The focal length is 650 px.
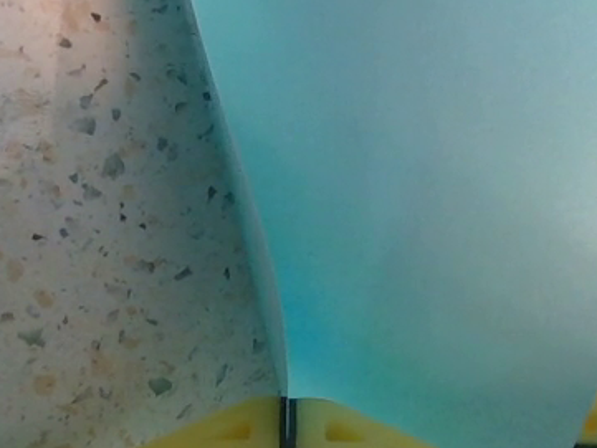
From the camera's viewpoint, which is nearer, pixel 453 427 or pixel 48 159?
pixel 48 159

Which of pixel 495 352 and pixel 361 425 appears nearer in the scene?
pixel 361 425

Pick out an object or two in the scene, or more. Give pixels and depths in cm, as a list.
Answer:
- paper plane [463, 182]: 10.1 cm

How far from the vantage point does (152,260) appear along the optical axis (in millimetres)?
99

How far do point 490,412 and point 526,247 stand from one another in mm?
32

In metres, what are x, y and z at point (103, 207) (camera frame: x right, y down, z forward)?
(-0.028, -0.002, 0.091)

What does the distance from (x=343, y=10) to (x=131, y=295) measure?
52 millimetres

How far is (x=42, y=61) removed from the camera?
0.083m

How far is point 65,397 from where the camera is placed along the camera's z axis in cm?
8.9

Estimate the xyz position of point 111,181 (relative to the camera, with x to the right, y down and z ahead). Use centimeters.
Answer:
(-2.7, -0.6, 9.2)

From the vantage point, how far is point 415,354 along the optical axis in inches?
4.35

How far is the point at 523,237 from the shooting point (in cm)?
10.6

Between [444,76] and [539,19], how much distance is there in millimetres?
16

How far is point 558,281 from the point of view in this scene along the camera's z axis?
0.109 metres

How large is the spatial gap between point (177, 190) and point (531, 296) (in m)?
0.061

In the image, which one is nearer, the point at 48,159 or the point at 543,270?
the point at 48,159

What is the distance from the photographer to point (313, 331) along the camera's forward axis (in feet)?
0.351

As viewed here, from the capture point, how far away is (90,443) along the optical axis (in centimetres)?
9.3
